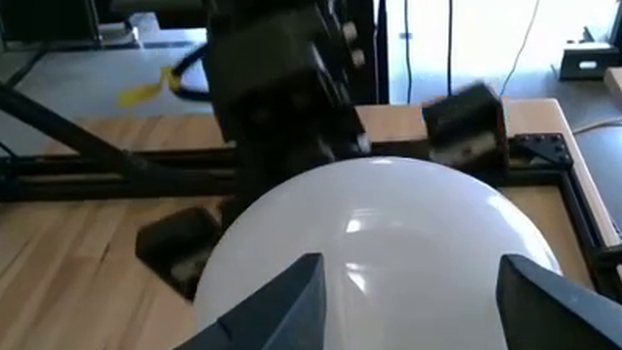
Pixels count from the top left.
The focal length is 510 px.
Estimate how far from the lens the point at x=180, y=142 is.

70.2 cm.

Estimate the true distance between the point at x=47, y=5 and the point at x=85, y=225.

242.4 cm.

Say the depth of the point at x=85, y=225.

62.9 cm.

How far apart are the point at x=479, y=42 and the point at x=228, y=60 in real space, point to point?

203.5 cm.

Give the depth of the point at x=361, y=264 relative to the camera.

12.8 cm.

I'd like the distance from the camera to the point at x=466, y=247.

12.6 cm.

